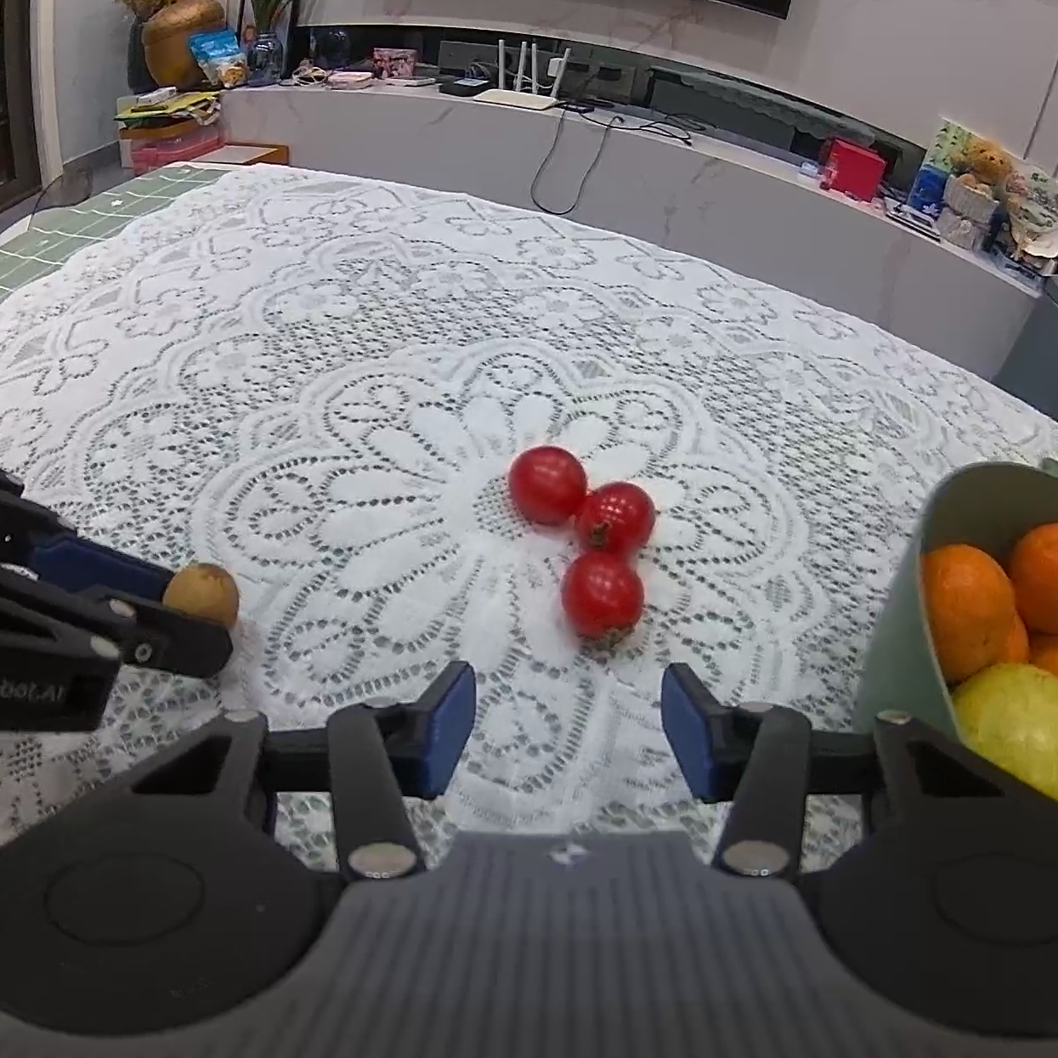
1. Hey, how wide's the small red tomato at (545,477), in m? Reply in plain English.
Measured across, the small red tomato at (545,477) comes to 0.031m.
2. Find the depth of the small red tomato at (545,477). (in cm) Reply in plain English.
The distance between the lens and the small red tomato at (545,477) is 24.2cm.
